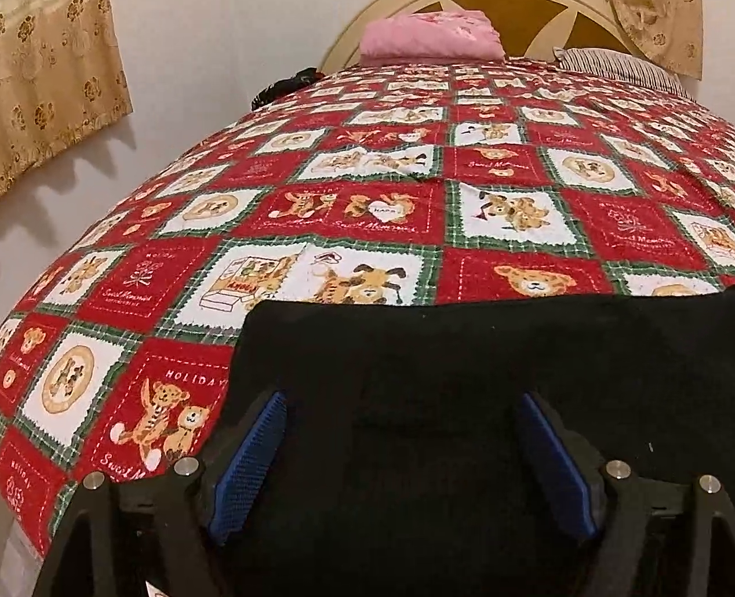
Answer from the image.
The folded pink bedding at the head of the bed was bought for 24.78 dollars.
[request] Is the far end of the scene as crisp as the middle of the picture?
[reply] No, the far end looks softer and less detailed than the middle.
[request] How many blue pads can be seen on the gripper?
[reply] Two
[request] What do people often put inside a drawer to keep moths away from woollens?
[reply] Mothballs or cedar
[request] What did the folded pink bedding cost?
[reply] The folded pink bedding cost 24.78 dollars.
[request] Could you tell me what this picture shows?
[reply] A gripper with blue pads is held over a black cloth on a bed with a red, white and green patchwork-style teddy-bear cover.
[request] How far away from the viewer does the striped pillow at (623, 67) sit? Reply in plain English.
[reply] The striped pillow at (623, 67) is at a depth of 0.871 metres.
